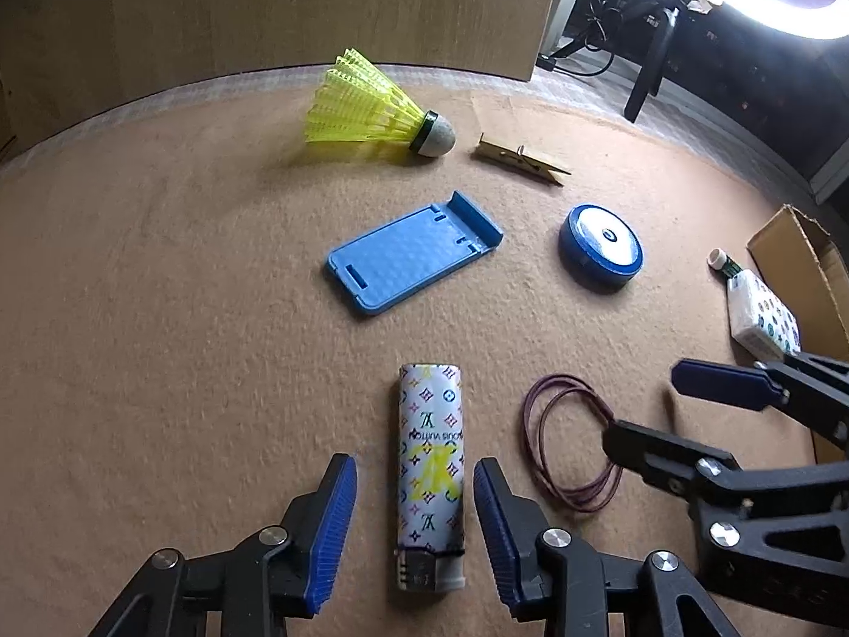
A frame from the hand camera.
Prompt: Is pulling the wooden clothespin to the right in the photo a way to move it away from the yellow shuttlecock?
Response: yes

Prompt: Someone told to hand over the right one of the wooden clothespin and the yellow shuttlecock, as seen in this photo, gives the wooden clothespin. Was that wrong?
Response: no

Prompt: Would a student be correct in claiming the camera is closer to the wooden clothespin than to the patterned lighter?
Response: no

Prompt: Suppose the image is a map with north at the top. Is the wooden clothespin north of the patterned lighter?
Response: yes

Prompt: Subtracting the camera distance of the patterned lighter from that of the wooden clothespin, is the result positive or negative?
Response: positive

